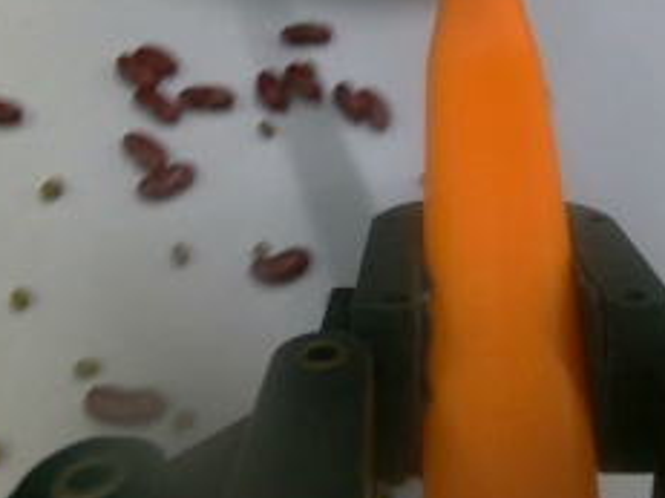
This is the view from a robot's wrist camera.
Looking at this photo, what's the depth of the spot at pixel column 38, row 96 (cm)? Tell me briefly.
From the lens, the spot at pixel column 38, row 96 is about 20.0 cm away.

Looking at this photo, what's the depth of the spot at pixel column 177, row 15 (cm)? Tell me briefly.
From the lens, the spot at pixel column 177, row 15 is about 22.1 cm away.

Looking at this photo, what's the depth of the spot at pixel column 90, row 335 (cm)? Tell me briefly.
From the lens, the spot at pixel column 90, row 335 is about 16.3 cm away.

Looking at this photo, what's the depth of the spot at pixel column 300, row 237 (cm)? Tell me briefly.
From the lens, the spot at pixel column 300, row 237 is about 17.9 cm away.

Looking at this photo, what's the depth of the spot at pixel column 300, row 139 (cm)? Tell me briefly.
From the lens, the spot at pixel column 300, row 139 is about 19.7 cm away.

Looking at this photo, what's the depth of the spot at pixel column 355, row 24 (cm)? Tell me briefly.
From the lens, the spot at pixel column 355, row 24 is about 22.6 cm away.

